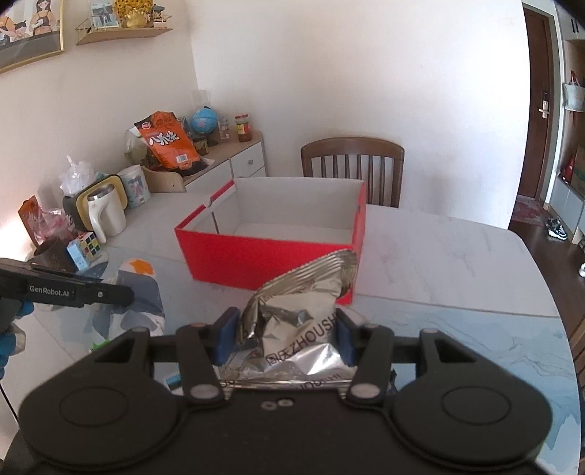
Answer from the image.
In terms of distance to the camera, between the surface at (354, 120) and the silver foil bag @ (304, 303) the larger belongs to the surface at (354, 120).
Along the camera's viewing axis, the surface at (148, 73) is 903 millimetres out.
The depth of the surface at (501, 162) is 886 millimetres.
In camera coordinates, the surface at (379, 48) has a depth of 833 millimetres.
The surface at (401, 144) has a depth from the camera of 1057 millimetres.
Along the camera's viewing axis, the surface at (134, 311) is 220 millimetres out.
The camera sees the surface at (315, 104) at a depth of 1093 millimetres.
